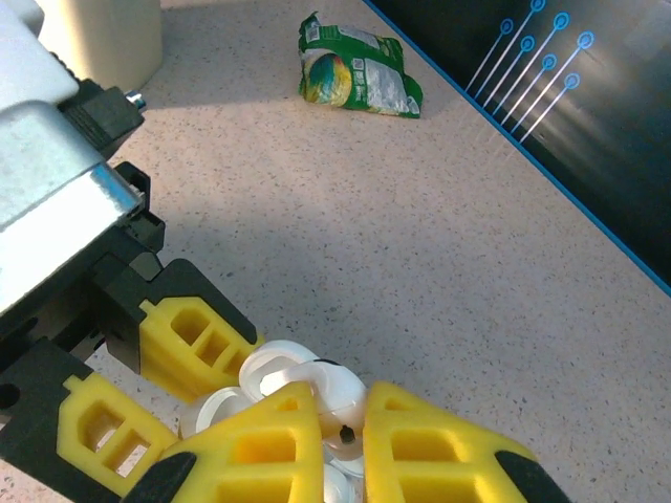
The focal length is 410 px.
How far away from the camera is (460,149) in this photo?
49.1 centimetres

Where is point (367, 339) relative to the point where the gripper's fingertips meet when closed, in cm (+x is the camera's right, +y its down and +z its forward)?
(2.2, 3.1, 22.9)

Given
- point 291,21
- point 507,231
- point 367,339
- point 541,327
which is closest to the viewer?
point 367,339

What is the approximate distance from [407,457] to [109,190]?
2.82 inches

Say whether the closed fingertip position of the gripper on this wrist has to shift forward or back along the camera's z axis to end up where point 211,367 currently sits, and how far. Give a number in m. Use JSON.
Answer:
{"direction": "forward", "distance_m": 0.037}

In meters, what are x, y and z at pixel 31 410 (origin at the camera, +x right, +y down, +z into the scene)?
(-0.075, 0.038, 0.099)

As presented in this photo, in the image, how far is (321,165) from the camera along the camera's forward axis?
0.413 meters

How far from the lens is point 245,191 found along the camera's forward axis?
1.212ft

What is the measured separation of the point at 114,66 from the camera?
35.3 centimetres

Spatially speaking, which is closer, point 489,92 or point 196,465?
point 196,465

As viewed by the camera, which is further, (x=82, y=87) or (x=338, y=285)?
(x=338, y=285)

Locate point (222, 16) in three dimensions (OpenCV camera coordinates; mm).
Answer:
(-143, -299, 508)

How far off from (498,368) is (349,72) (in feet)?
1.129

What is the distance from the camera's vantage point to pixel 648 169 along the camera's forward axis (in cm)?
45.4

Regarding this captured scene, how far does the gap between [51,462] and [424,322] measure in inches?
11.21

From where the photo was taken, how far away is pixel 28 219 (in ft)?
0.224

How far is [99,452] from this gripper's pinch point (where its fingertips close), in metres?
0.066

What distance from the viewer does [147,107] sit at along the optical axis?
39.2cm

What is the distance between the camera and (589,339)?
0.384m

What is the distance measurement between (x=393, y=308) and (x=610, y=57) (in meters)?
0.376

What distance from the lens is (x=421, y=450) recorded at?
7.2cm

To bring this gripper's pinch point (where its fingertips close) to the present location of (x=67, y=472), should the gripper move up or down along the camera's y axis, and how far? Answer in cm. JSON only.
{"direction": "down", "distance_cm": 1.8}

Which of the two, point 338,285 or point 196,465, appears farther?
point 338,285

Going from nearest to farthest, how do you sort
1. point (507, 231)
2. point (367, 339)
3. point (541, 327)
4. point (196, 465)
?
point (196, 465), point (367, 339), point (541, 327), point (507, 231)

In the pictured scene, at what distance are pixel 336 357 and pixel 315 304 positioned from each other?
0.150 ft

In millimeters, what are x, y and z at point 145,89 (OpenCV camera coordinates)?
(-190, -165, 403)

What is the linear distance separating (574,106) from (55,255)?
1.852ft
